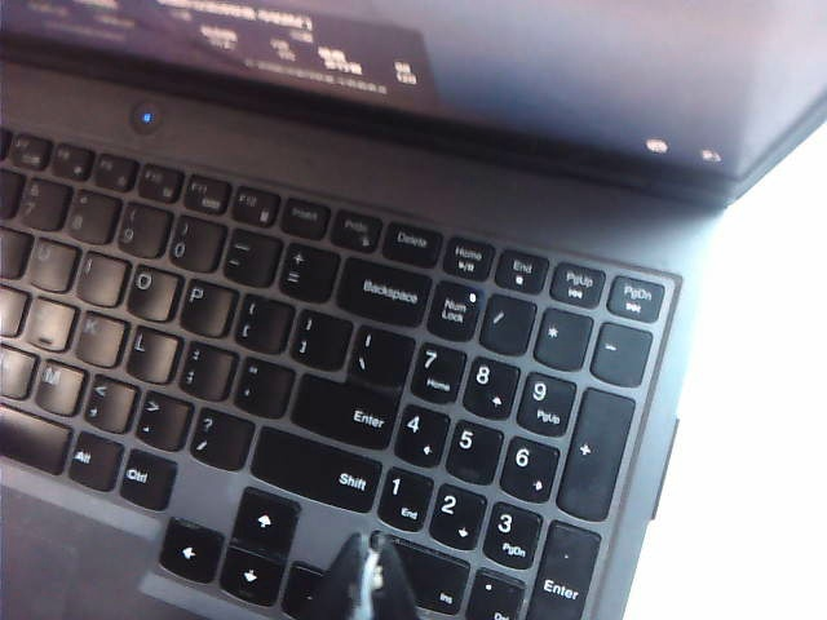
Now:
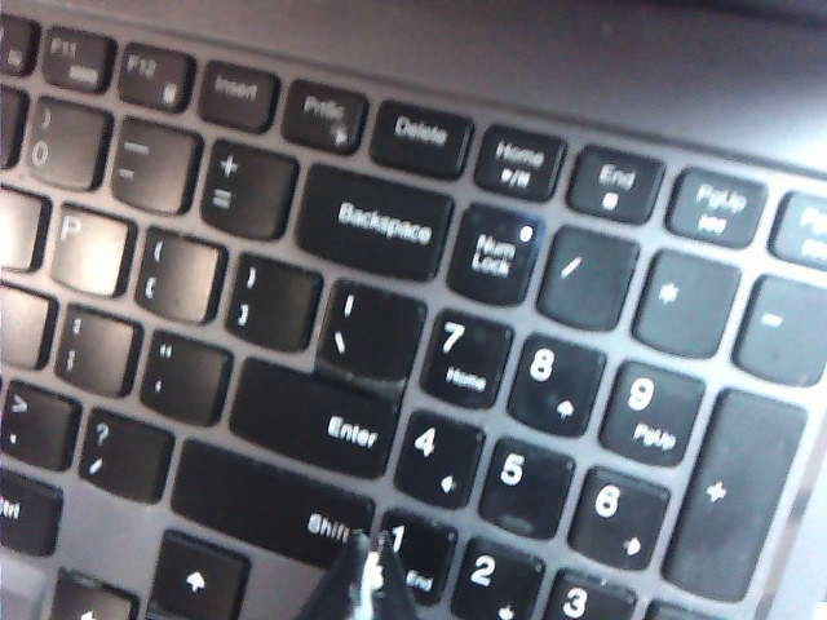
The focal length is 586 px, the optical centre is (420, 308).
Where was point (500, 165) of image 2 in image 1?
[457, 259]
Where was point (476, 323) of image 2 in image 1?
[444, 351]
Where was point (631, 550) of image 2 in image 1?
[537, 489]
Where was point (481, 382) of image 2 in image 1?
[447, 386]
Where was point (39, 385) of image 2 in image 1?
[167, 394]
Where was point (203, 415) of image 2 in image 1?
[274, 411]
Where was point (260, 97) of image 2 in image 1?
[319, 219]
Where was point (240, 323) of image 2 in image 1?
[301, 352]
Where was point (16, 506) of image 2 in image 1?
[145, 475]
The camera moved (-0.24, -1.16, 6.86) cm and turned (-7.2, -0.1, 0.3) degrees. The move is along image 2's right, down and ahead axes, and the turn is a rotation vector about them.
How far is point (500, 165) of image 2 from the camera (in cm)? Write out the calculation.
Match in image 1: (457, 259)
Lens distortion: small
Corrected for the turn = (457, 259) rotated by (7.2, 0.1, -0.3) degrees = (458, 183)
Disparity in x = 458 - 500 = -42 px
Pixels from centre = 458 - 420 = 38 px
Depth = (focal length · move right - pixels from centre · move ahead) / disparity = (586 · (-0.24) - 38 · 6.86) / (-42) = (-140.64 - 260.68) / (-42) = -401.32 / (-42) = 9.6 cm
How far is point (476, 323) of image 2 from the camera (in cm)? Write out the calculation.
Match in image 1: (444, 351)
Lens distortion: small
Corrected for the turn = (444, 351) rotated by (7.2, 0.1, -0.3) degrees = (445, 277)
Disparity in y = 277 - 323 = -46 px
Pixels from centre = 277 - 308 = -31 px
Depth = (focal length · move down - pixels from centre · move ahead) / disparity = (586 · (-1.16) - (-31) · 6.86) / (-46) = (-679.76 - (-212.66)) / (-46) = -467.1 / (-46) = 10.2 cm
